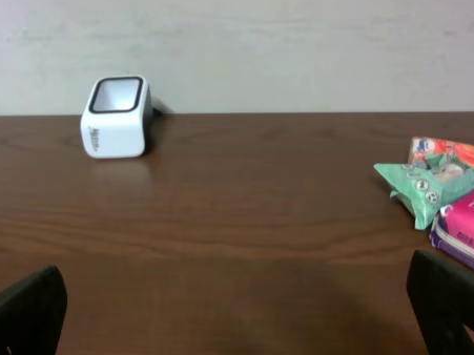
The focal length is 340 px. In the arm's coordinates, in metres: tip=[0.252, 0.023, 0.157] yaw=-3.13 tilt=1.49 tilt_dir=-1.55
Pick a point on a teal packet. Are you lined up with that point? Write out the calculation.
Teal packet: at (427, 188)
Where the gripper would land if it went straight down: below the picture
Offset right in the picture ~ 0.194 m
Offset up in the picture ~ 0.221 m
Picture right, in the arm's axes = (cos(yaw), sin(yaw)) = (cos(-3.13), sin(-3.13)) = (-1.000, -0.012)
Picture up, in the arm's axes = (-sin(yaw), cos(yaw)) = (0.012, -1.000)
Move = offset right * picture right + offset up * picture up = 0.194 * (-1.000, -0.012) + 0.221 * (0.012, -1.000) = (-0.191, -0.223) m
Target = tip + move = (0.252, 0.023) + (-0.191, -0.223) = (0.061, -0.200) m
Distance to move = sqrt((-0.191)**2 + (-0.223)**2) = 0.294 m
Lined up (within 0.02 m)? 0.294 >= 0.02, so no
